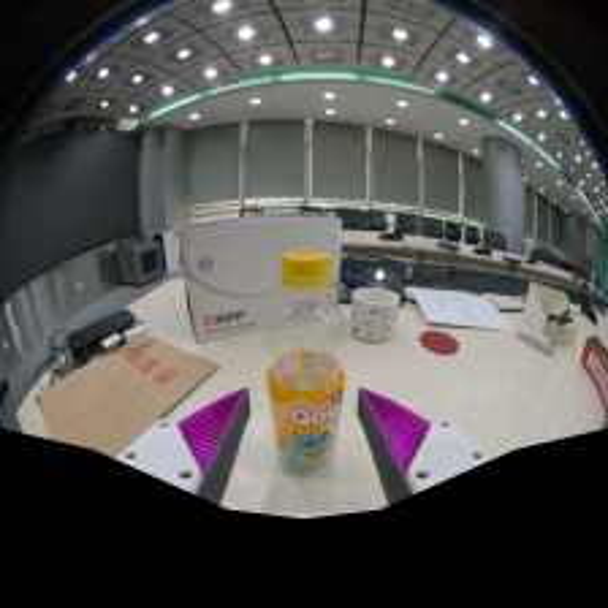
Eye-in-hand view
[request] If the small bottle located at <305, 375> were perfectly sharp in this shot, would any blur on the white paper cup come from it being behind the focus or in front of the focus?
[reply] behind the focus
[request] A list of the two items meant to run from right to left was accidentally written left to right. Which item heads that mistaken list, the small bottle located at <305, 375> or the round dark red disc?
[reply] the small bottle
[request] With the camera turned upside down around its lens axis, which side of the small bottle located at <305, 375> would the round dark red disc be on, right or left?
[reply] left
[request] In 'the small bottle located at <305, 375> is ___ the camera than the round dark red disc', which phrase, farther from or closer to, would make the sentence wrong?
[reply] farther from
